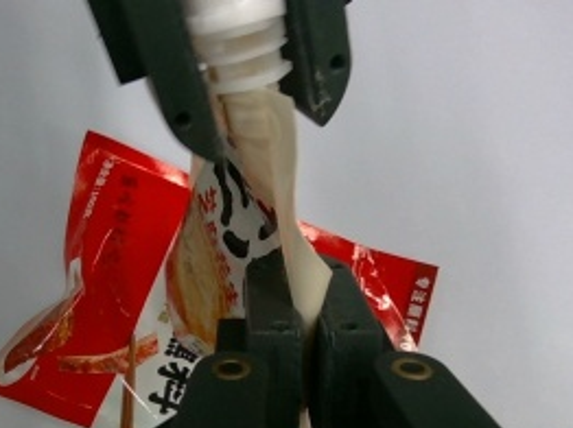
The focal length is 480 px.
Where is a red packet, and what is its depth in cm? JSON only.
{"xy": [57, 363], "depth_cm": 23.4}
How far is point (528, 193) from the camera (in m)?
0.339
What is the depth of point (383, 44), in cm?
34.6
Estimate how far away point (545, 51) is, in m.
0.374
